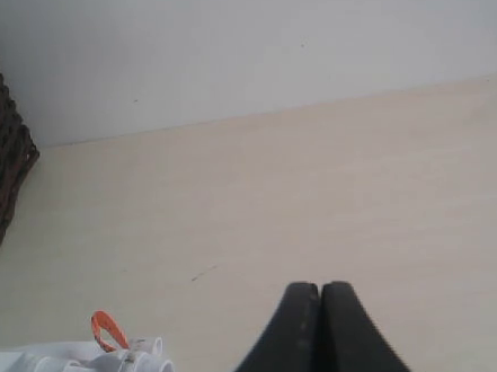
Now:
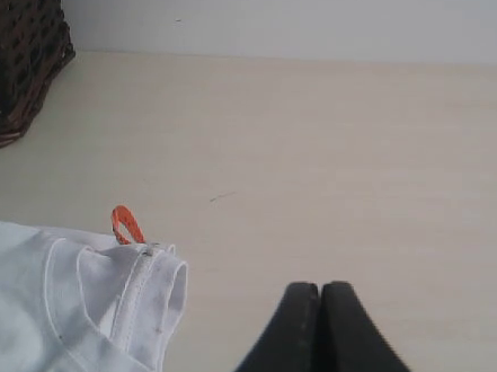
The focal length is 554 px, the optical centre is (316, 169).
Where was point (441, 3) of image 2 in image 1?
[386, 35]
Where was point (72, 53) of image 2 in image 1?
[36, 153]
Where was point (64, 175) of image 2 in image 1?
[43, 284]
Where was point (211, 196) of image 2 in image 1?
[192, 276]
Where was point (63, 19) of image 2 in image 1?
[21, 123]
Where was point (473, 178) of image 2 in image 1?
[447, 204]
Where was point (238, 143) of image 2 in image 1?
[212, 214]
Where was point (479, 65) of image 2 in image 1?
[436, 85]
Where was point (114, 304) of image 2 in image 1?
out of view
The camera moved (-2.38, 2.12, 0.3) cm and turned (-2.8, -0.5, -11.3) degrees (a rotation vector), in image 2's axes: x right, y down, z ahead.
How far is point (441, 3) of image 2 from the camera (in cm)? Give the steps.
Match in image 1: (386, 35)
Lens distortion: small
Corrected for the turn = (386, 35) rotated by (2.8, 0.5, 11.3) degrees = (420, 23)
Parallax in x = 420 - 441 = -21 px
Pixels from centre = 420 - 316 = 104 px
Depth = (focal length × move right - pixels from centre × move ahead) / parallax = (554 × (-2.38) - 104 × 0.3) / (-21) = (-1318.52 - 31.2) / (-21) = -1349.72 / (-21) = 64.3 cm
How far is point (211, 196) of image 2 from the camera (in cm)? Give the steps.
Match in image 1: (192, 276)
Lens distortion: small
Corrected for the turn = (192, 276) rotated by (2.8, 0.5, 11.3) degrees = (182, 223)
Parallax in x = 182 - 211 = -29 px
Pixels from centre = 182 - 316 = -134 px
Depth = (focal length × move right - pixels from centre × move ahead) / parallax = (554 × (-2.38) - (-134) × 0.3) / (-29) = (-1318.52 - (-40.2)) / (-29) = -1278.32 / (-29) = 44.1 cm
